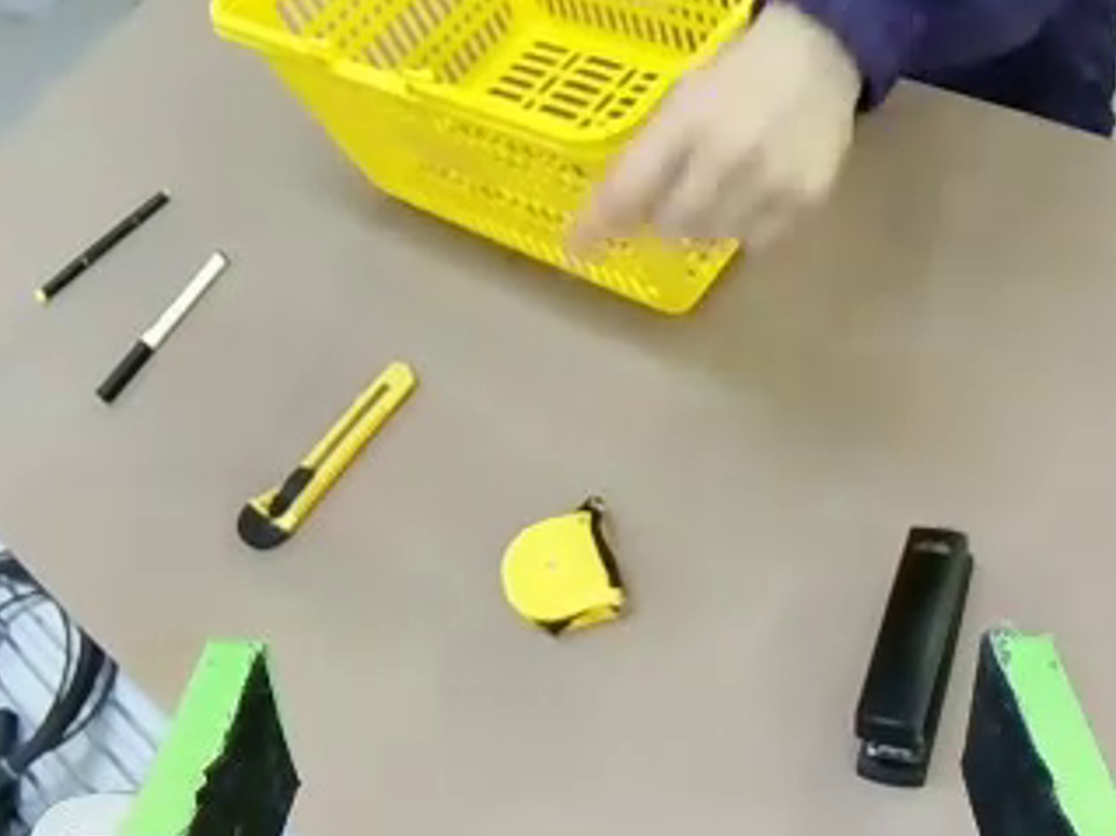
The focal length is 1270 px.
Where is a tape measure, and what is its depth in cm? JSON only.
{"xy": [561, 571], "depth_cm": 63.4}
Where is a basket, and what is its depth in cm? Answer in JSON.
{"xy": [484, 8], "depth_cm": 92.6}
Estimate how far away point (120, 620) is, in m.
0.72
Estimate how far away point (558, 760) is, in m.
0.59
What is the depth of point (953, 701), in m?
0.56
